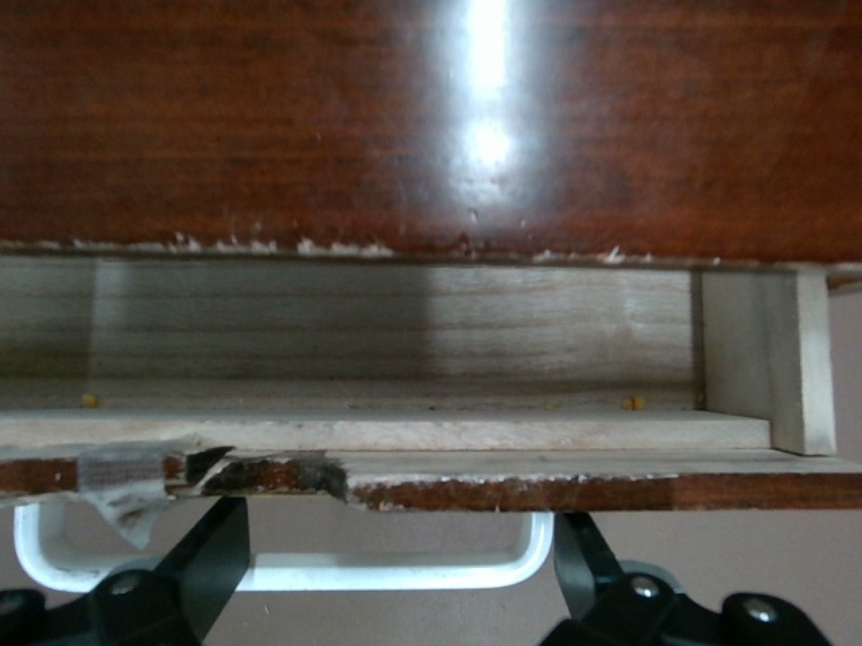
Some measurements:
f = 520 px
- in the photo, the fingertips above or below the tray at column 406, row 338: Below
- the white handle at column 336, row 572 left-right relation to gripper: Left
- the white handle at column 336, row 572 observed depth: 20 cm
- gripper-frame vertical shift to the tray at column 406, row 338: Up: 6 cm
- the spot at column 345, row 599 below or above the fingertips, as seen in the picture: Below
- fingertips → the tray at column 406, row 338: 6 cm
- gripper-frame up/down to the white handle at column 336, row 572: Down: 3 cm
